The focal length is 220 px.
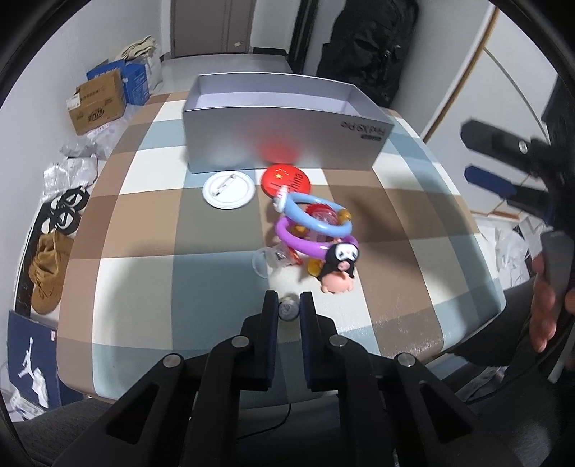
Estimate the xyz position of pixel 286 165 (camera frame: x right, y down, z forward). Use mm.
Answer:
(0, -70, 188)

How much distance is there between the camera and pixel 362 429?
0.127ft

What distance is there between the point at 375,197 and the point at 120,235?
226 millimetres

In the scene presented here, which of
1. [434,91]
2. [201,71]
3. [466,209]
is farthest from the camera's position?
[201,71]

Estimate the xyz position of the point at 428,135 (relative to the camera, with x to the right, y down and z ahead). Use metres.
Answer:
(0.334, -0.259, 0.396)

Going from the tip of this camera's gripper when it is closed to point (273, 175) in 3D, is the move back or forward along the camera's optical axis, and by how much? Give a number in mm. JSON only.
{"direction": "forward", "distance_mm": 49}

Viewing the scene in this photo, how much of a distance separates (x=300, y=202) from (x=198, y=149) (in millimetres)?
92

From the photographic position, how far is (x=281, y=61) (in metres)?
1.601

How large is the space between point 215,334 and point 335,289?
0.079 meters

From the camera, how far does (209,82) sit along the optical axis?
0.578 feet

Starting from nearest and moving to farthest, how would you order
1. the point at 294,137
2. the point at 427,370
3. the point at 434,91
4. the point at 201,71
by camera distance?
1. the point at 427,370
2. the point at 294,137
3. the point at 434,91
4. the point at 201,71

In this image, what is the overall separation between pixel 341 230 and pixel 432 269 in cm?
10.8

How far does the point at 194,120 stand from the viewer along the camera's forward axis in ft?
0.434

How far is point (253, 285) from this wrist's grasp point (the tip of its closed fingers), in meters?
0.024

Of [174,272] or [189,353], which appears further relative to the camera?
[174,272]

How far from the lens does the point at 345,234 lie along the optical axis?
0.438ft

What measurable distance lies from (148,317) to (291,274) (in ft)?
0.322

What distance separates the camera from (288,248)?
0.420ft

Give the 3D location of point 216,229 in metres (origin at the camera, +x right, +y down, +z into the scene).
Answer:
(-0.050, -0.011, 0.153)

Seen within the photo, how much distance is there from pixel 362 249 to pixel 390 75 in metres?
0.495

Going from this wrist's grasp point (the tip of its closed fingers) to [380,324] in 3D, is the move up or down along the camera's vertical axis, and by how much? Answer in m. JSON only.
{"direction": "down", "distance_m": 0.020}

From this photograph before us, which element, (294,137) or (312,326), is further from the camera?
(294,137)

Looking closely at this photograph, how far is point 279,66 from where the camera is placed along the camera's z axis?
4.852ft

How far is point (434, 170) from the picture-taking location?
0.252 metres

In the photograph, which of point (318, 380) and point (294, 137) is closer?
point (318, 380)

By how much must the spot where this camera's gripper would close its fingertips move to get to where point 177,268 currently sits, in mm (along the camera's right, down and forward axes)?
(-72, -19, 2)

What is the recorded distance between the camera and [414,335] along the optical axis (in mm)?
134
